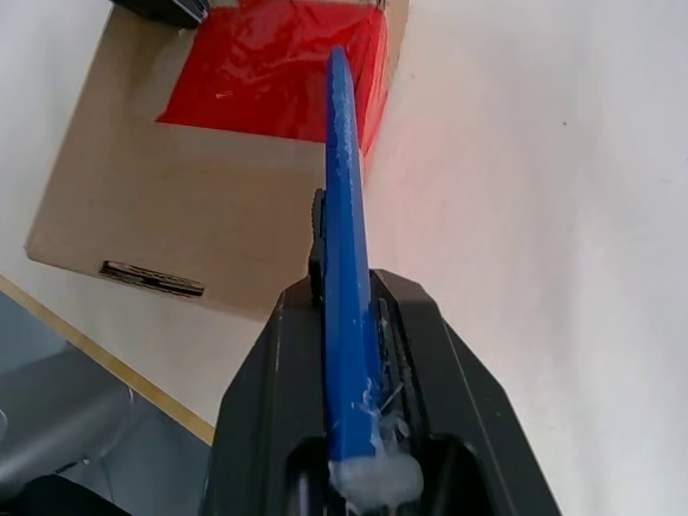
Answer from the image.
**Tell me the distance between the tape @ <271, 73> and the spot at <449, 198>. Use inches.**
That's roughly 3.5 in.

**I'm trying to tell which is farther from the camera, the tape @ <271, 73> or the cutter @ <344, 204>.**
My answer is the tape.

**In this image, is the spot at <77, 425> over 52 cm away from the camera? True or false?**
false

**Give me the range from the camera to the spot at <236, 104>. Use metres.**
Maybe 0.131 m.

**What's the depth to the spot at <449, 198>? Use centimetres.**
Depth: 18.7 cm.

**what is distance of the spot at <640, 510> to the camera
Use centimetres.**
It's 16.3 cm away.

